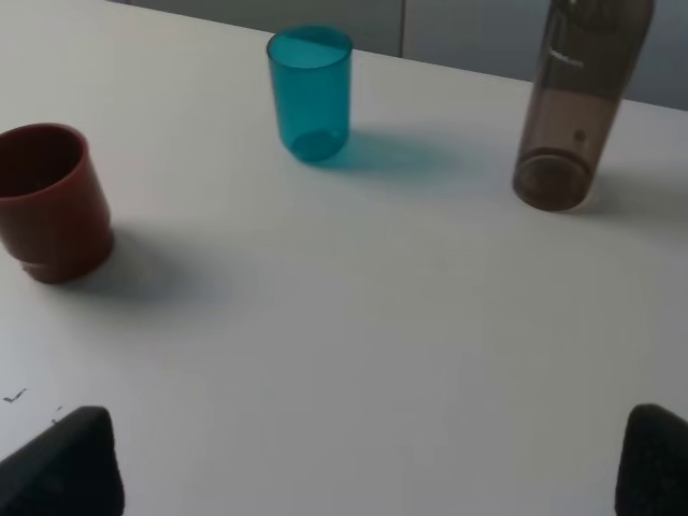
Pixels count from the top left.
Is the spot at pixel x=194, y=209 or is the spot at pixel x=3, y=340 the farther one from the camera?

the spot at pixel x=194, y=209

